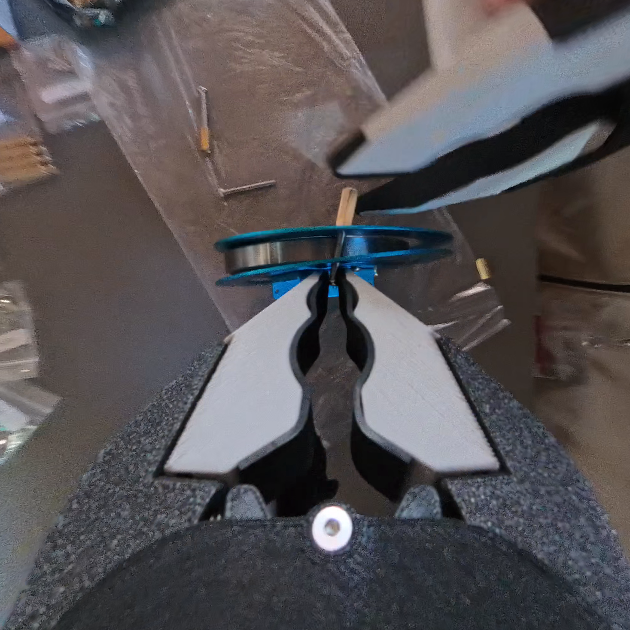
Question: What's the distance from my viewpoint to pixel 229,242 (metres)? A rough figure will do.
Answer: around 0.15 meters

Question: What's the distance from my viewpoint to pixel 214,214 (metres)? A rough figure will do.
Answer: around 0.24 meters

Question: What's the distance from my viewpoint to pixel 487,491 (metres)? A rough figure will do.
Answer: around 0.06 meters

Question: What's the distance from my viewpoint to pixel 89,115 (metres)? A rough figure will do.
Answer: around 0.23 meters

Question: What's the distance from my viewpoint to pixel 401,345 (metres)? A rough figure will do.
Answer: around 0.09 meters

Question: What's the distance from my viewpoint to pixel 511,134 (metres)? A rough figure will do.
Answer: around 0.13 meters

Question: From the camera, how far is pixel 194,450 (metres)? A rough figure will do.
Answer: around 0.07 meters

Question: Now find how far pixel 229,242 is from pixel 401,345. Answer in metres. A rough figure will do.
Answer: around 0.09 meters

